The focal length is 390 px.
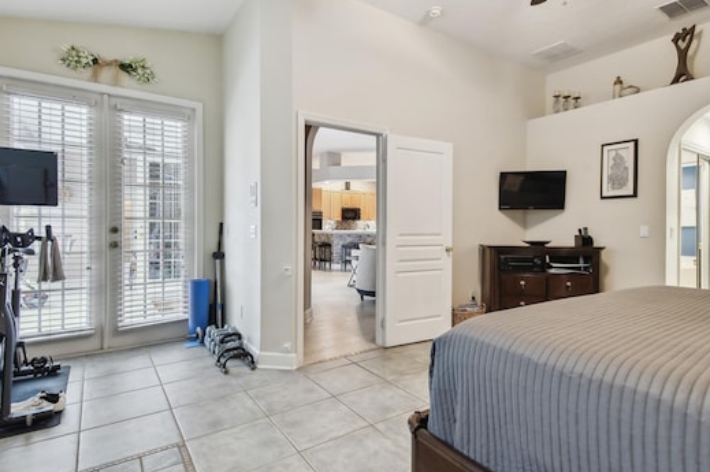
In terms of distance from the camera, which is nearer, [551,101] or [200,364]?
[200,364]

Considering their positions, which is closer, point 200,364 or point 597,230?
point 200,364

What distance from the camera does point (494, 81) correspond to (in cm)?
470

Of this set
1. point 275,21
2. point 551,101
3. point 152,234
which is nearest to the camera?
point 275,21

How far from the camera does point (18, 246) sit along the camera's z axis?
252cm

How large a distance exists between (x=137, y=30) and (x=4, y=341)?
3.00 m

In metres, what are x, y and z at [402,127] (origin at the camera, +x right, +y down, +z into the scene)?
(0.51, -1.12, 3.95)

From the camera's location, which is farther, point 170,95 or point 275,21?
point 170,95

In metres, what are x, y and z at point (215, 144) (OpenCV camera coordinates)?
(-1.49, -0.99, 4.26)

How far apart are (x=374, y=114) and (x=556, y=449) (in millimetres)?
3262

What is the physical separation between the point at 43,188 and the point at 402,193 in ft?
9.06

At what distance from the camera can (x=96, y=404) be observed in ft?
8.86

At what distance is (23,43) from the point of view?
342 centimetres

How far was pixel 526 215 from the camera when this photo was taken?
5034 millimetres

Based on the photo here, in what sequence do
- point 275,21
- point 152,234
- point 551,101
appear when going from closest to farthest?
point 275,21
point 152,234
point 551,101

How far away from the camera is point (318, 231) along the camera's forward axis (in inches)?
422

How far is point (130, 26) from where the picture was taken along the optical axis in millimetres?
3811

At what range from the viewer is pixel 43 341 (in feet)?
11.5

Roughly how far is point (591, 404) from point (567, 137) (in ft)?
14.8

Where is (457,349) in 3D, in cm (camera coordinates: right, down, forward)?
(37, 41, 138)

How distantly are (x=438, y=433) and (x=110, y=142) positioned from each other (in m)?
3.86

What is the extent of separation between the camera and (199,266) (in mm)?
4205

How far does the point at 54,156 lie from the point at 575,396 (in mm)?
3127
